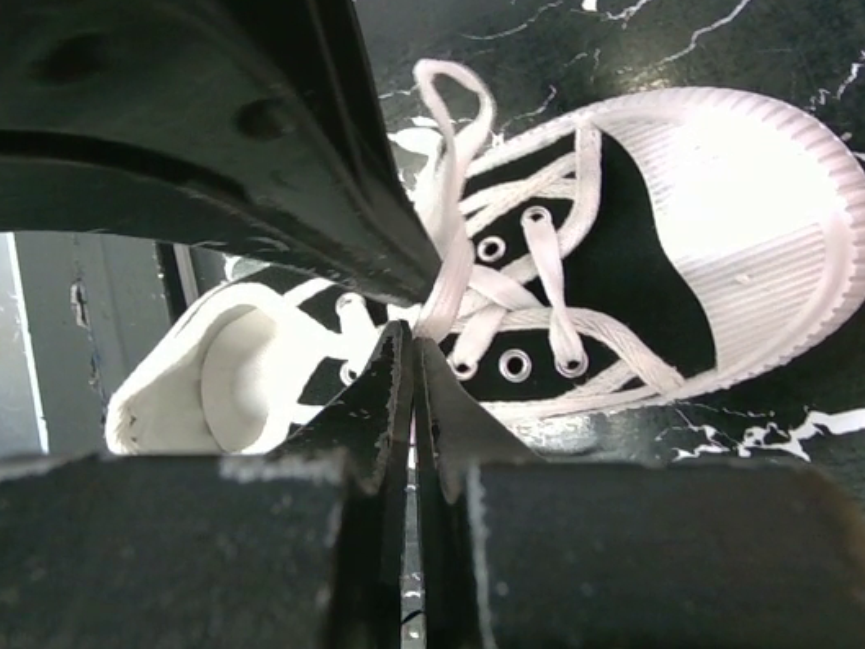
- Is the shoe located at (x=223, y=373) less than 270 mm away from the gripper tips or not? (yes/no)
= Yes
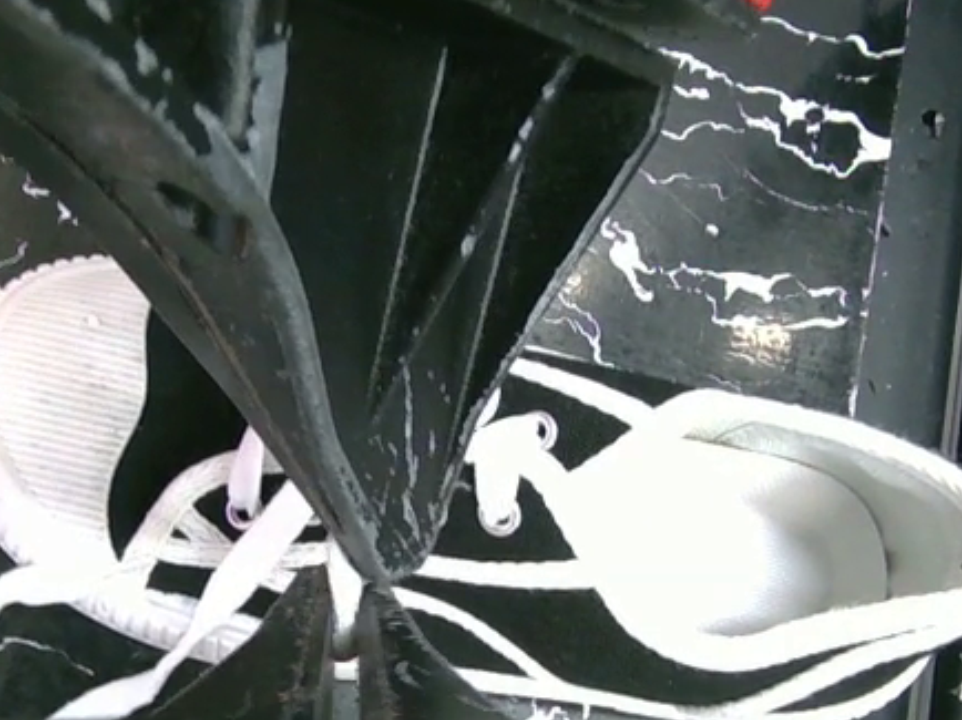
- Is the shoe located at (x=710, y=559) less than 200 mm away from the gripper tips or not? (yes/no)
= Yes
